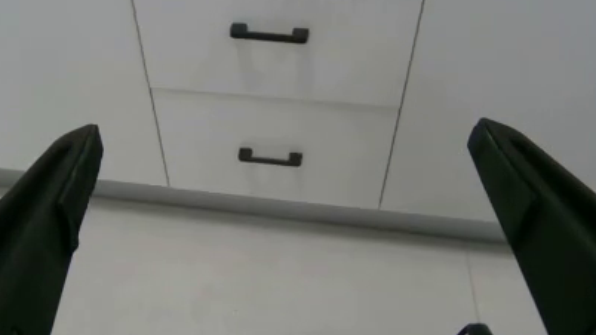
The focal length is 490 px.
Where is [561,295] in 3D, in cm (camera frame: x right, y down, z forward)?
(5.1, 2.5, 9.9)

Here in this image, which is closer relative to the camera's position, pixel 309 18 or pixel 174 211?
pixel 309 18

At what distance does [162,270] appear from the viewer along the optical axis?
83.3 centimetres

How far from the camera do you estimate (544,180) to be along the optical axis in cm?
10.8

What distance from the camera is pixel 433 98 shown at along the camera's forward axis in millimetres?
680

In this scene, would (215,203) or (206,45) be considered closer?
(206,45)

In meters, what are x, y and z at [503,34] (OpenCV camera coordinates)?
(0.251, -0.162, 0.614)

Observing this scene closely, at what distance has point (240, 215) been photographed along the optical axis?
3.002 feet

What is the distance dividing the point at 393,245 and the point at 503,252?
193 millimetres

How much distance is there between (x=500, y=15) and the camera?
1.964 feet

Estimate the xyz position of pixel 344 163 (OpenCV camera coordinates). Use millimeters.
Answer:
(73, -5, 770)

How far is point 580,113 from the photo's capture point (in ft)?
2.238

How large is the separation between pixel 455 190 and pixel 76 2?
626 millimetres

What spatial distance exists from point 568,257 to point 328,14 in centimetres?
56.1

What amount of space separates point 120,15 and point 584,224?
66.0 cm

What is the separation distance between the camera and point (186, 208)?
0.920 metres

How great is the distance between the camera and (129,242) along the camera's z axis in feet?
2.845

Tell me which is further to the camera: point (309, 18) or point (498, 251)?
point (498, 251)

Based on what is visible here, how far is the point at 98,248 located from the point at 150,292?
142 millimetres

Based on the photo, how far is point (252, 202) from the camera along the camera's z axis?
88.9cm

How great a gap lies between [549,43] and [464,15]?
0.368ft
